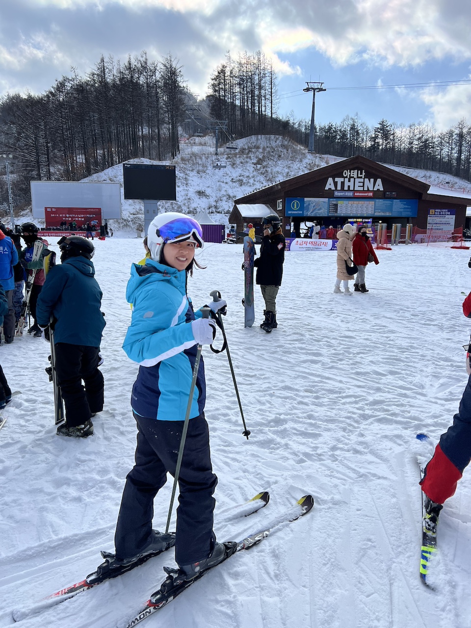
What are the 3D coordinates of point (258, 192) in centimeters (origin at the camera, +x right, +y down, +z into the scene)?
(184, -977, 3081)

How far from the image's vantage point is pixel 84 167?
50719mm

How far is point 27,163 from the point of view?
4984cm

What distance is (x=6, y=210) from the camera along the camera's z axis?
51812 mm

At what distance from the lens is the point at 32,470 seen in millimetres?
3039

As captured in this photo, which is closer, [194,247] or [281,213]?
[194,247]

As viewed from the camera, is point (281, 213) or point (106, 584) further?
point (281, 213)

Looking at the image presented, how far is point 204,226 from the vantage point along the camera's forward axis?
1133 inches

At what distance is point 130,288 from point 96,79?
216ft

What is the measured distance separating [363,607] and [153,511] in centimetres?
125

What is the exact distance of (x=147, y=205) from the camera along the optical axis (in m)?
29.8

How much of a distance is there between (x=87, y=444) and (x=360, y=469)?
91.6 inches

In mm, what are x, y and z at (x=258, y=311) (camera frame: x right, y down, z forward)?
(499, -58, 8195)

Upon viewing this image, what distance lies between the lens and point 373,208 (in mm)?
28750

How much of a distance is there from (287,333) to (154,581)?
5040mm

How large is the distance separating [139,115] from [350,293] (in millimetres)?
54497

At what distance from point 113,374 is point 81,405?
1.62m

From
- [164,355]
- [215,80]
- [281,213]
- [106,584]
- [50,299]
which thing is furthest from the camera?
[215,80]

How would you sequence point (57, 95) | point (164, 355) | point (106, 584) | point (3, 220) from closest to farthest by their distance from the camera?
point (164, 355) < point (106, 584) < point (3, 220) < point (57, 95)

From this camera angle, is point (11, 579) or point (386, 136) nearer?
point (11, 579)

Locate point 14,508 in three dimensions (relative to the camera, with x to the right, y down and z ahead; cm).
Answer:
(-151, 133, 262)

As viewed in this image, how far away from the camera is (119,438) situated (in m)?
3.48

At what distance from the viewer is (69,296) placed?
3.26 meters
